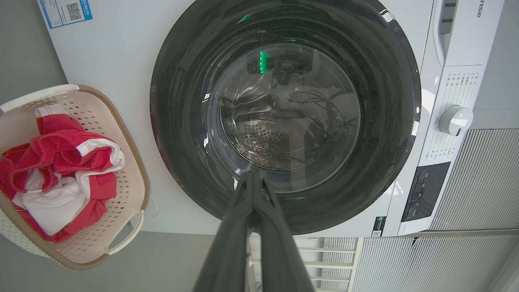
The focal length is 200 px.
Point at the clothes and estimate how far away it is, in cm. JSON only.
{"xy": [57, 170], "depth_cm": 29.5}
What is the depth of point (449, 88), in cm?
29.7
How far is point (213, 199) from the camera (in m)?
0.404
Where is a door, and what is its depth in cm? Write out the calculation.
Pixel: (381, 162)
Opposite edges: (151, 117), (419, 117)
Size in pixels = 419 - 151 = 268 px
True size ≈ 42.9 cm
Depth = focal length * true size / size in pixels = 200 * 42.9 / 268 = 32.0 cm
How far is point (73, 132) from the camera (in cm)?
28.5
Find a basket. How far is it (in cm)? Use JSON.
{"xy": [134, 190], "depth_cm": 43.7}
